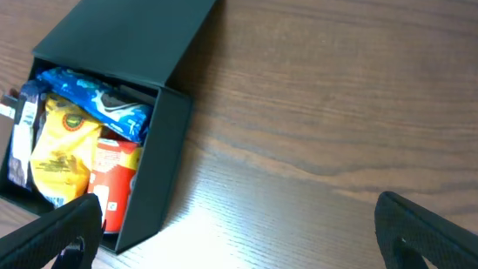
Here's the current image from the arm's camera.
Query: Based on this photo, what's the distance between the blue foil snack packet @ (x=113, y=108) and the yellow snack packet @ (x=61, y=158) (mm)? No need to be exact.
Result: approx. 101 millimetres
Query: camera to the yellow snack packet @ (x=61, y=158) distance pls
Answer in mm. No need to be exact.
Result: approx. 337 millimetres
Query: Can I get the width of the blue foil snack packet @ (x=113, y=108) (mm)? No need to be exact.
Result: approx. 40 millimetres
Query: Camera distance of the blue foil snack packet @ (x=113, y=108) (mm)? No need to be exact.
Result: approx. 308 millimetres
